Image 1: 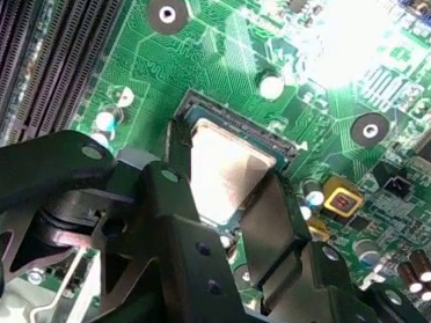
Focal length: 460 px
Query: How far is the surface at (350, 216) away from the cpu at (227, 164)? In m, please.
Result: 0.054 meters.
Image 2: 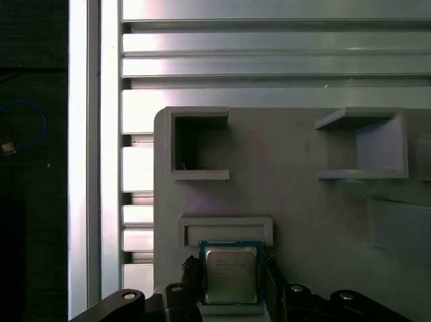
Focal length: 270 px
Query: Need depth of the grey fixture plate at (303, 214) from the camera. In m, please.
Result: 0.175 meters.
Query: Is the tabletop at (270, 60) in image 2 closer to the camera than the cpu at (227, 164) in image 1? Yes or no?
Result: No.
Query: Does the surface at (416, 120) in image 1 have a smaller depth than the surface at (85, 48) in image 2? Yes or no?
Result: Yes.
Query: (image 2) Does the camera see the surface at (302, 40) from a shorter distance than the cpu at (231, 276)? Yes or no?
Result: No.
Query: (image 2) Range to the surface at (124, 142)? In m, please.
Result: 0.186 meters.
